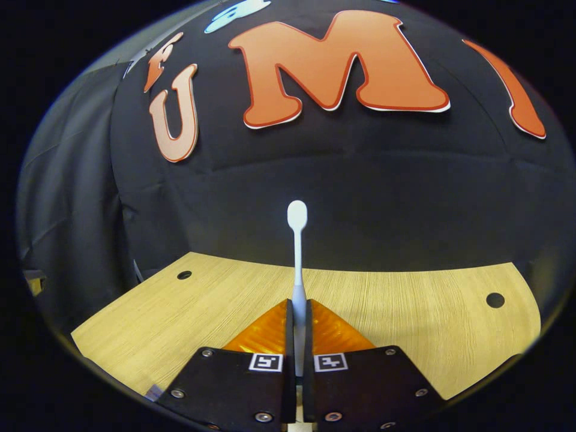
[request] Say whether the surface at column 443, row 209 is located less than 4 inches from the camera that shot this.
[reply] no
[request] Which is nearest the camera out of the black cloth wall at pixel column 390, row 198 and the surface at column 162, row 255?
[reply] black cloth wall at pixel column 390, row 198
[request] What distance is the surface at column 179, row 149 from the camera at (inches)?
[reply] 18.6
[request] Which one is less deep in the scene, the surface at column 272, row 156 or the surface at column 260, row 192?
[reply] surface at column 272, row 156
[request] From the camera's point of view, is the surface at column 342, row 185 more than 28 inches away?
[reply] no
[request] The surface at column 339, row 339 is less than 2 inches from camera, true?
[reply] no
